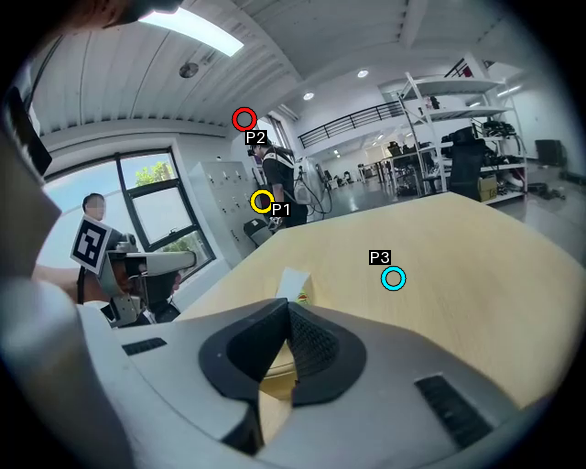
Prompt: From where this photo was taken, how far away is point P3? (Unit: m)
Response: 0.23

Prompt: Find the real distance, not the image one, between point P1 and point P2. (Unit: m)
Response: 1.72

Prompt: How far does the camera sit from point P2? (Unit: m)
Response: 2.16

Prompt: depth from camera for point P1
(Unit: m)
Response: 2.92

